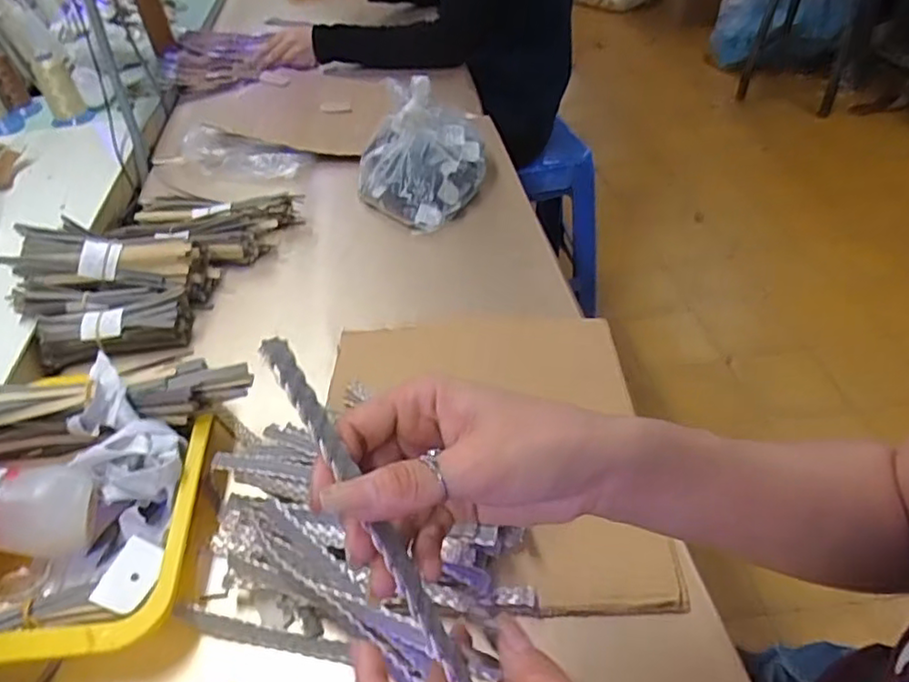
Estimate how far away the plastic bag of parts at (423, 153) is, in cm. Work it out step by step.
Edge pixels: (424, 74), (424, 232)
Actual span ≈ 20.4 cm
Span in the image = 232 − 74 = 158 px
Focal length ≈ 650 px
Depth = focal length × actual span / span in the image = 650 × 20.4 / 158 = 83.9 cm
